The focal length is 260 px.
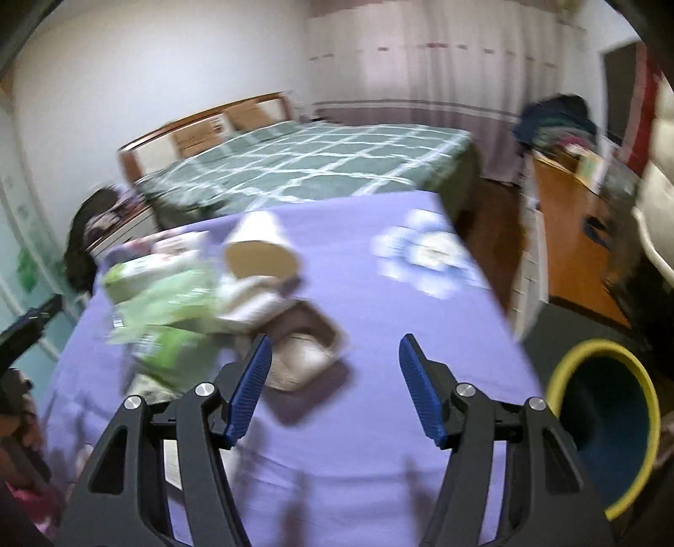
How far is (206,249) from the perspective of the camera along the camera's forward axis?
34.0 centimetres

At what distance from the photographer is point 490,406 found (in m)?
0.061

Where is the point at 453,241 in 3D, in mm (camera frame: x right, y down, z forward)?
(140, -39, 281)

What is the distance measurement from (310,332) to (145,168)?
2365 mm

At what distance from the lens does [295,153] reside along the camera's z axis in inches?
59.70

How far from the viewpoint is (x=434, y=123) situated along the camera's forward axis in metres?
2.325

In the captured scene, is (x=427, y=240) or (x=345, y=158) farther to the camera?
(x=345, y=158)

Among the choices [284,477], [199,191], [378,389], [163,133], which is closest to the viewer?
[284,477]

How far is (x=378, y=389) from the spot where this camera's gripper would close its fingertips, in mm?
76

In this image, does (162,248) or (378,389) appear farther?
(162,248)

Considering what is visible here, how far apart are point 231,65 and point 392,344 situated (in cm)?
304.8

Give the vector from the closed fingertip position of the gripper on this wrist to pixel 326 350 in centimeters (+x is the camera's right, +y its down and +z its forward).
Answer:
(-0.8, 2.4, 7.1)

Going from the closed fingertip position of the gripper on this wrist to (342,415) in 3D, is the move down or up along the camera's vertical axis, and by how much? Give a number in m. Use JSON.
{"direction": "down", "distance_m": 0.064}

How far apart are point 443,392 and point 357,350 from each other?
13.7 centimetres

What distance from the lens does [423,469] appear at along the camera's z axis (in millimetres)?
124

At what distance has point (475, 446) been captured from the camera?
0.048 m

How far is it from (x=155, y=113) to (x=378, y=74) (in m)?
2.408

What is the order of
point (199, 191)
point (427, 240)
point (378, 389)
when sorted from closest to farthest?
1. point (378, 389)
2. point (427, 240)
3. point (199, 191)

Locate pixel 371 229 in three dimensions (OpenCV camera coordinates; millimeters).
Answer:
(47, -59, 328)

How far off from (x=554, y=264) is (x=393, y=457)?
2.125 ft

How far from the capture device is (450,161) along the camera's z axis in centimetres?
118.5

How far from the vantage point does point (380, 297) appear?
0.814ft

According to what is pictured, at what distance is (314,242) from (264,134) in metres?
2.272

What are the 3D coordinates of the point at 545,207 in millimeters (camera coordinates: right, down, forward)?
(789, -252, 704)

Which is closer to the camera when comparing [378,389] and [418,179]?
[378,389]

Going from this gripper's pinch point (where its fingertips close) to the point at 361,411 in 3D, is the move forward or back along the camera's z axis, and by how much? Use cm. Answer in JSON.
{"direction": "forward", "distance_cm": 3.7}

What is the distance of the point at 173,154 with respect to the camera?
1.816 meters
